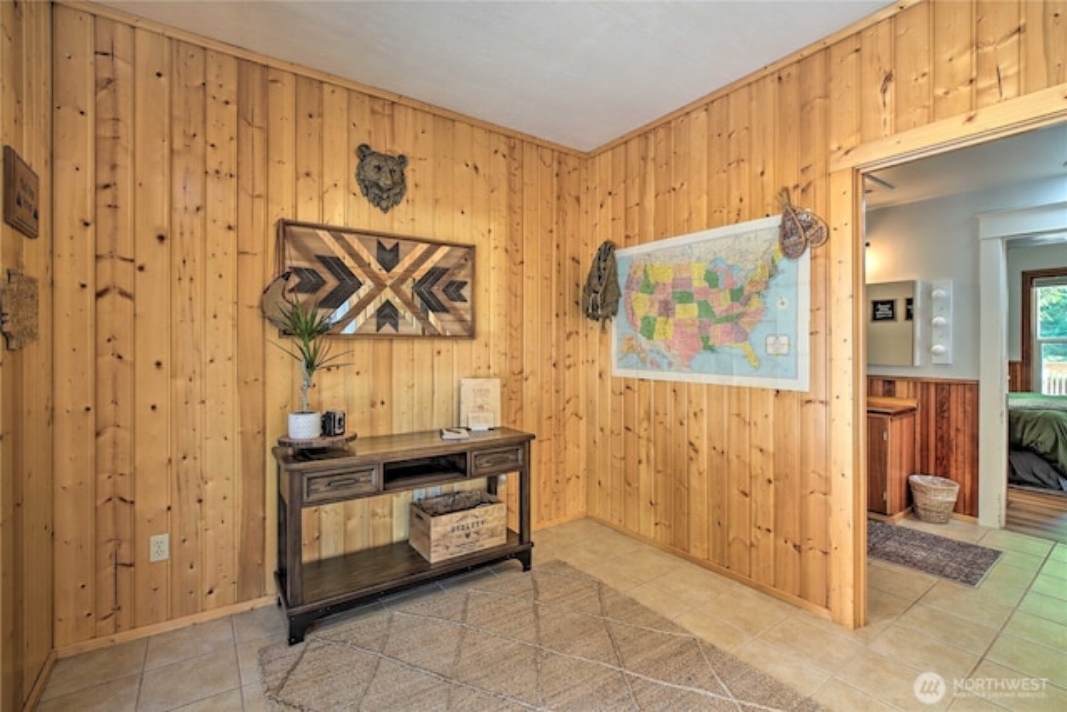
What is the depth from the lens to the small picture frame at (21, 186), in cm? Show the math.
Edges: (5, 145), (35, 238)
Real size parallel to the image plane ≈ 34.1 cm
Apparent size = √((35 - 5)² + (238 - 145)²) = 98 px
Focal length ≈ 500 px
Distance from the camera = focal length · real size / apparent size = 500 · 34.1 / 98 = 174.0 cm
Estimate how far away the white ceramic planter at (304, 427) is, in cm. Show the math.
Edges: (287, 425), (321, 425)
Real size parallel to the image plane ≈ 16.3 cm
Apparent size = 321 - 287 = 34 px
Distance from the camera = focal length · real size / apparent size = 500 · 16.3 / 34 = 239.7 cm
